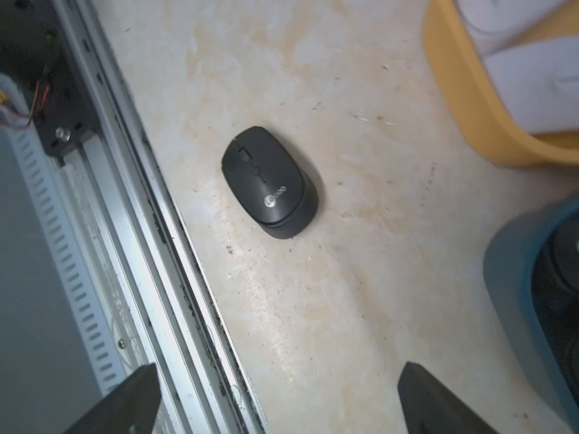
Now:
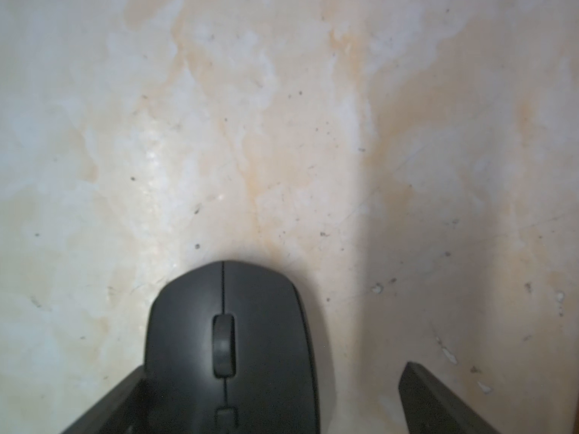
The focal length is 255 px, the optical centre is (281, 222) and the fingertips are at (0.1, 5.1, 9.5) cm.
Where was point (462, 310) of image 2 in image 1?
[358, 96]
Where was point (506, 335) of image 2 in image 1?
[386, 93]
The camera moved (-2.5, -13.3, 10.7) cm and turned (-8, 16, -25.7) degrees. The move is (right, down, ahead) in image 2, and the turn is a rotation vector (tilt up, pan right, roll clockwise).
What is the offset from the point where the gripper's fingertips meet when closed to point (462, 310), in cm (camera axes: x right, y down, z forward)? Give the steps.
Match in image 1: (358, 96)
Lens distortion: small, but non-square pixels can throw off triangulation
Estimated depth ~ 10.2 cm
Right of the camera ~ 7.3 cm
Down from the camera ~ 3.3 cm
From the fingertips = (right, down, depth) - fingertips = (7.3, 3.3, 10.2) - (0.1, 5.1, 9.5) = (7.2, -1.8, 0.7) cm
Between the fingers? no
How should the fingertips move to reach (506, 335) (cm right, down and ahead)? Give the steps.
Match in image 1: (386, 93)
Lens distortion: small, but non-square pixels can throw off triangulation
Estimated depth ~ 10.4 cm
Right of the camera ~ 9.2 cm
Down from the camera ~ 4.3 cm
From the fingertips = (right, down, depth) - fingertips = (9.2, 4.3, 10.4) - (0.1, 5.1, 9.5) = (9.1, -0.8, 0.9) cm
Between the fingers? no
